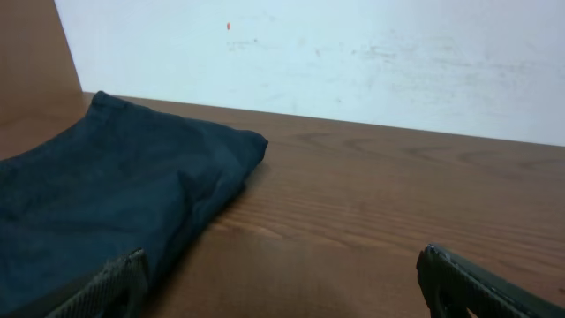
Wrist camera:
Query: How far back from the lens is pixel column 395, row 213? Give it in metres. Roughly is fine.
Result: 0.37
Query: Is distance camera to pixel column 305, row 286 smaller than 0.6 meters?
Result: Yes.
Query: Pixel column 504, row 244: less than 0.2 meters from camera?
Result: No.
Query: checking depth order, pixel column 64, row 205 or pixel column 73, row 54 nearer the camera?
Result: pixel column 64, row 205
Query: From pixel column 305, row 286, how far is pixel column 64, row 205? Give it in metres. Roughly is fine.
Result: 0.23
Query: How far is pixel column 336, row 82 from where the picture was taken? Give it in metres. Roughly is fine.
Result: 0.57
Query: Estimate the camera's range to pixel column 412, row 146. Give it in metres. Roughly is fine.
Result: 0.54
